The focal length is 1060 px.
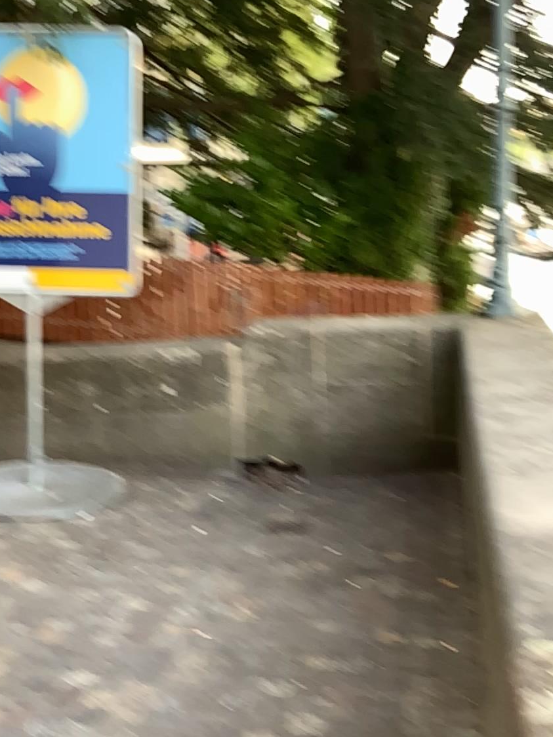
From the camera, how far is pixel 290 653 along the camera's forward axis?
338 cm

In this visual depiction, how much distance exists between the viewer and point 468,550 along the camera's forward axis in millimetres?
4382

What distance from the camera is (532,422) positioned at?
3.23 meters

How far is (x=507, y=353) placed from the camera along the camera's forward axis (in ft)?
14.5

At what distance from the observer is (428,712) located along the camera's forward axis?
9.60ft

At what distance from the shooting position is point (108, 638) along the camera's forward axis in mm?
3552

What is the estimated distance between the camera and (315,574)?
4143 mm
